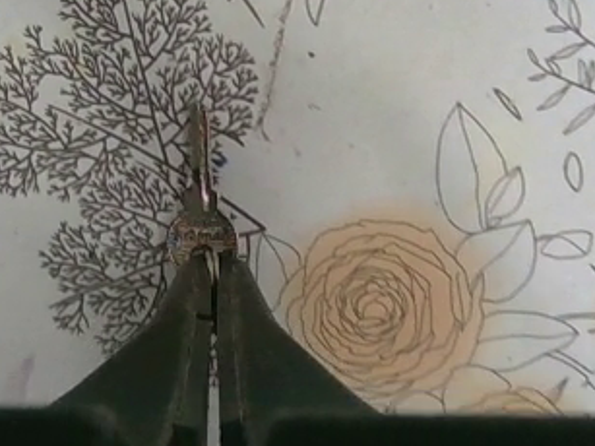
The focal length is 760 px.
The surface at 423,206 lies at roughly 15.5 centimeters from the camera.
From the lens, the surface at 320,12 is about 14.6 centimeters away.
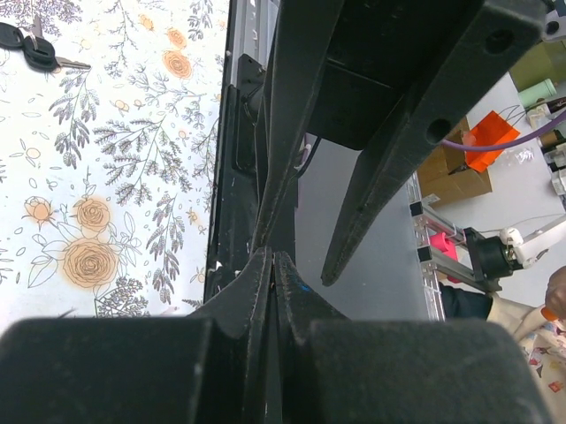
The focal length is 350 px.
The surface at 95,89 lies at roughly 32.7 centimeters from the camera.
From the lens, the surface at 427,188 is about 207.7 centimeters away.
